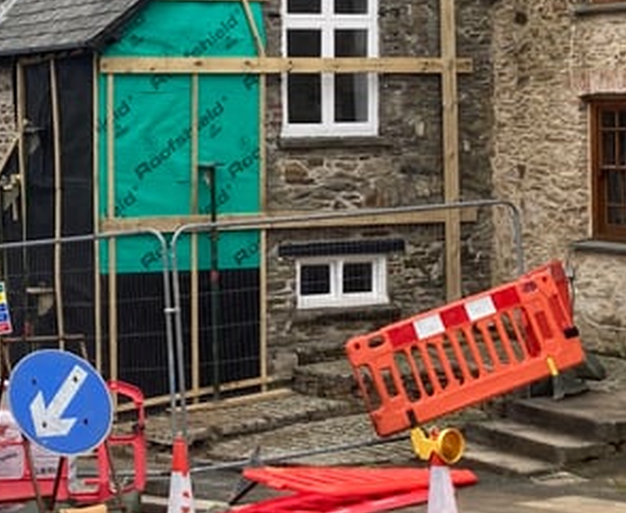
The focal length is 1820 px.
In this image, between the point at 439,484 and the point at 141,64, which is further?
the point at 141,64

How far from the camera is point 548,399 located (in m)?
17.6

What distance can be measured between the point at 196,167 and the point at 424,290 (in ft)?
11.2

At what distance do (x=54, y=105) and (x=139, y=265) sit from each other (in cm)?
223

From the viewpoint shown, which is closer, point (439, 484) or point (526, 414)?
point (439, 484)

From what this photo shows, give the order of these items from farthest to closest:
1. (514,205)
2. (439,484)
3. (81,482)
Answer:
(514,205)
(81,482)
(439,484)

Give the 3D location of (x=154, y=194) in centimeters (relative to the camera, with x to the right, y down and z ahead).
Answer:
(-179, -70, 2059)

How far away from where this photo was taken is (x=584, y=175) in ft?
69.2

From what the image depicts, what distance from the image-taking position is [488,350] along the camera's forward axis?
17333mm

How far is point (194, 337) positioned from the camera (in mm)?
19354

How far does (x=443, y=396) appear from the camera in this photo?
16756 millimetres

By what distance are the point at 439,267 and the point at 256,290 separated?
265 cm

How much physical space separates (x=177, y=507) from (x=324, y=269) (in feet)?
33.2

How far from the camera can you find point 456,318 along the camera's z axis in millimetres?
16866

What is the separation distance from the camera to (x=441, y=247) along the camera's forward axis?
22.4 m

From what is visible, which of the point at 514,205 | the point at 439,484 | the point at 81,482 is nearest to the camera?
the point at 439,484

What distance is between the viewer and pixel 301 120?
21809 mm

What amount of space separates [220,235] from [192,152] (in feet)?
3.28

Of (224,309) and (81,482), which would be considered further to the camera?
(224,309)

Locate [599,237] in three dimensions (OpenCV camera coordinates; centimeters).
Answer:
(324, -23, 2100)

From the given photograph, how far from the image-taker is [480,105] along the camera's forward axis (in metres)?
22.7

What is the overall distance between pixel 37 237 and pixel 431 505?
35.4ft

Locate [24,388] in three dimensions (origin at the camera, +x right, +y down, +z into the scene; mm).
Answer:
(-1848, 849, 11647)
